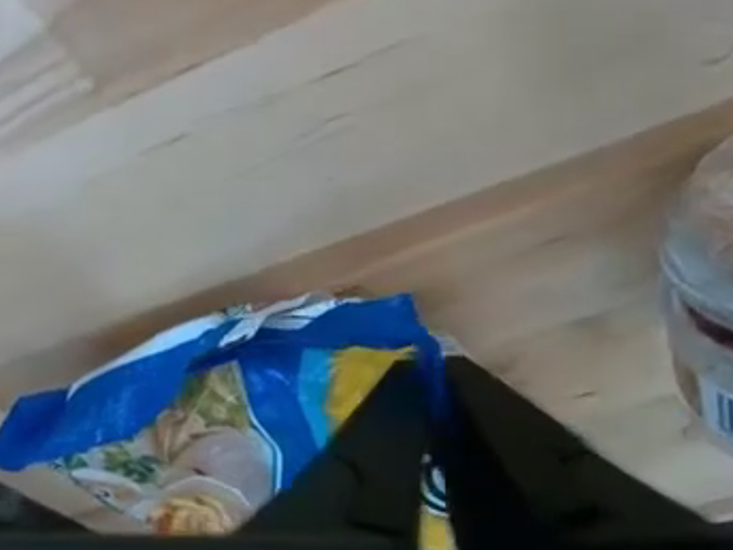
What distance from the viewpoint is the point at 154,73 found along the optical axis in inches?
4.04

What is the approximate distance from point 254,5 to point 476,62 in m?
0.034

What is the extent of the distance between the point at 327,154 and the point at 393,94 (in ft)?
0.051

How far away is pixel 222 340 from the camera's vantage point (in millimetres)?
132

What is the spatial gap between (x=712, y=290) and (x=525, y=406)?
1.50 inches

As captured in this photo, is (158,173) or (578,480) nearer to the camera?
(578,480)

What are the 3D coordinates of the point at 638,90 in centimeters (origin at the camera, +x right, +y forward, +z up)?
(4.3, 10.8, 2.9)

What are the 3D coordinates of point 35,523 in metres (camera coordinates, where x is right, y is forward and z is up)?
(-0.099, 0.206, -0.074)

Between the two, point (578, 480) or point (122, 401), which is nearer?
point (578, 480)

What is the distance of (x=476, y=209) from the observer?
0.413 ft

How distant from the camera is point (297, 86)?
105 millimetres

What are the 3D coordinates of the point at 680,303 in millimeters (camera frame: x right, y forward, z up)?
(50, 109, -5)

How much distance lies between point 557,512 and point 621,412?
0.130 meters

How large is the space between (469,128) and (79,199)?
0.224 ft

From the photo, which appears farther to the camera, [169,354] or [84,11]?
[169,354]

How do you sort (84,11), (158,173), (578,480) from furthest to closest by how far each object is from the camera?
(158,173) > (84,11) > (578,480)

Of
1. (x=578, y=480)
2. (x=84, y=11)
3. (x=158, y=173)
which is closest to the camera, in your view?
(x=578, y=480)

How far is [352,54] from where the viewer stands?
102 millimetres

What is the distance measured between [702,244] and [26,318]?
129mm

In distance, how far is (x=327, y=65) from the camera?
103 mm

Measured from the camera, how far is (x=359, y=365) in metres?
0.125

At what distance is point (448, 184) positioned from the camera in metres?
0.121

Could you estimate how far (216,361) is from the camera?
0.133m
